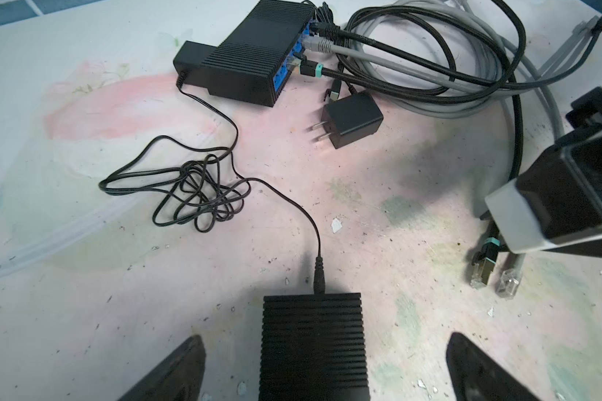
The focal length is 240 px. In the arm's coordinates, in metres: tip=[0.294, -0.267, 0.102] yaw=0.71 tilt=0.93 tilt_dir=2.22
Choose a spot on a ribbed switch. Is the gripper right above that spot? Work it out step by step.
Ribbed switch: pixel (311, 345)
Where the gripper would land: (312, 340)
Error right in the picture ≈ 0.000 m
Error up in the picture ≈ -0.003 m
Picture right, in the arm's axes = (cos(yaw), sin(yaw)) = (cos(0.71), sin(0.71)) = (0.758, 0.652)
Picture up, in the arm's axes = (-sin(yaw), cos(yaw)) = (-0.652, 0.758)
Move = error right × picture right + error up × picture up = 0.000 × (0.758, 0.652) + (-0.003) × (-0.652, 0.758) = (0.002, -0.002) m
New position = tip + move = (0.294, -0.267) + (0.002, -0.002) = (0.296, -0.269) m
Length of the move = √(0.002² + (-0.002)²) = 0.003 m
Lined up (within 0.02 m)? 0.003 < 0.02, so yes
